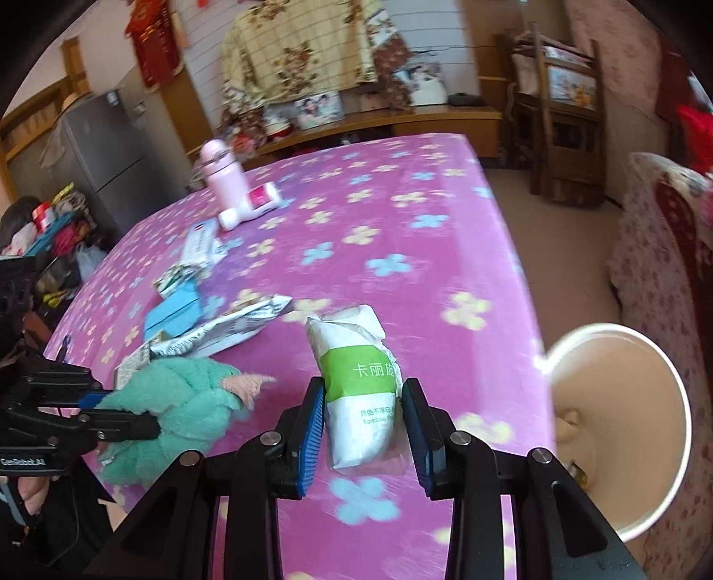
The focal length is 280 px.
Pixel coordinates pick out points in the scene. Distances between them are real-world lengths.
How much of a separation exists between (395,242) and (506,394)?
0.203 metres

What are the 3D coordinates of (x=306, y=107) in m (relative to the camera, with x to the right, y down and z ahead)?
(-0.302, -1.209, 1.229)

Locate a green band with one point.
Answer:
(357, 379)

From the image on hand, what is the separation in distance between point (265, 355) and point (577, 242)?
1.176m

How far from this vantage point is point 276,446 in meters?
0.074

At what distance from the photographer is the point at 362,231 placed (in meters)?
0.333

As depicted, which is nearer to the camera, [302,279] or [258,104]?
[302,279]

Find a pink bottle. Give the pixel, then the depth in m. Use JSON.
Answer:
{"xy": [221, 179], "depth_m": 0.404}

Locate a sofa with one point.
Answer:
[660,250]

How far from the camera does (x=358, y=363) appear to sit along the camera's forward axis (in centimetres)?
11.4

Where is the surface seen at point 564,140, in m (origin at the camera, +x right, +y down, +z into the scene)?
(1.001, -0.858, 0.844)

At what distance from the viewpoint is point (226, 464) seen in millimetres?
68

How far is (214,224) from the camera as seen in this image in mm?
365

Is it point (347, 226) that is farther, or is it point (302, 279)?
point (347, 226)

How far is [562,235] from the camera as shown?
0.869 meters

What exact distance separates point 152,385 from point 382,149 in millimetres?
642

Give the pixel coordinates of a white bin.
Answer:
[624,424]

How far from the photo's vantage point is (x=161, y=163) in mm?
1605

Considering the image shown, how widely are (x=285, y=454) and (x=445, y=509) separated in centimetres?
11.7

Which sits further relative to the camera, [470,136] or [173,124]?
[173,124]

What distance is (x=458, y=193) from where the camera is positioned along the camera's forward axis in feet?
1.148

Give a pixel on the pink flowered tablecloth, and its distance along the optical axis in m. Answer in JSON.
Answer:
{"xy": [401, 214], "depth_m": 0.339}
